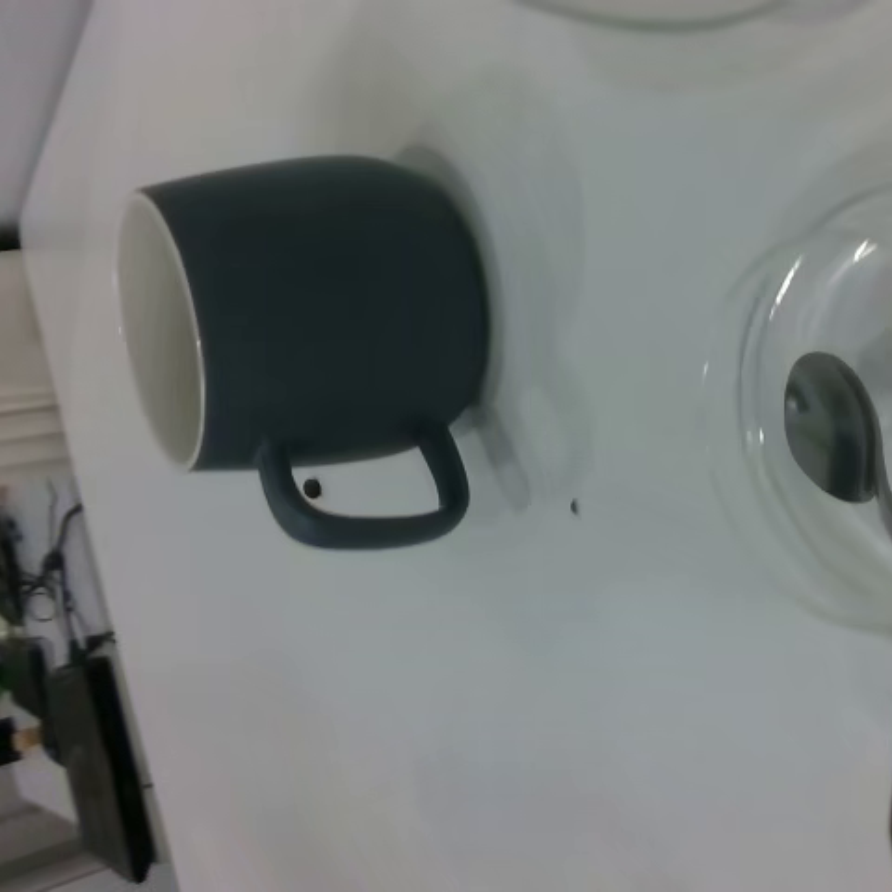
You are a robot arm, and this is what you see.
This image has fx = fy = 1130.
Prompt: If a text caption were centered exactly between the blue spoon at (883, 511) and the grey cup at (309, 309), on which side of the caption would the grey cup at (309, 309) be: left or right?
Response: left

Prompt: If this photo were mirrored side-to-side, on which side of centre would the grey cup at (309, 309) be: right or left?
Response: right

